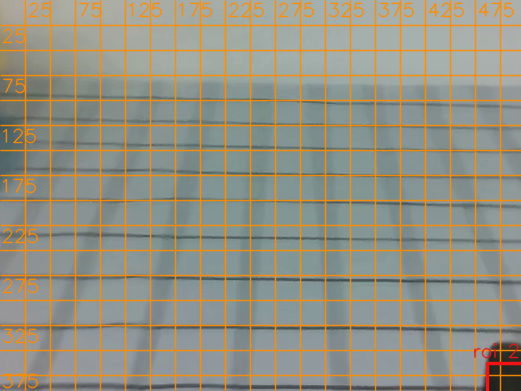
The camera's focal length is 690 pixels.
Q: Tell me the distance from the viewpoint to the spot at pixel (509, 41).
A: 58.5 centimetres
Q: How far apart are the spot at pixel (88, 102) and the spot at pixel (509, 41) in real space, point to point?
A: 35.1 centimetres
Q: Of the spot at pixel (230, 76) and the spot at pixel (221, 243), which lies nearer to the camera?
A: the spot at pixel (221, 243)
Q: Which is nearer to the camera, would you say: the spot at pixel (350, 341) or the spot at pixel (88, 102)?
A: the spot at pixel (350, 341)
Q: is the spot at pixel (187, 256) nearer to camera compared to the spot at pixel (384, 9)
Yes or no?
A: yes
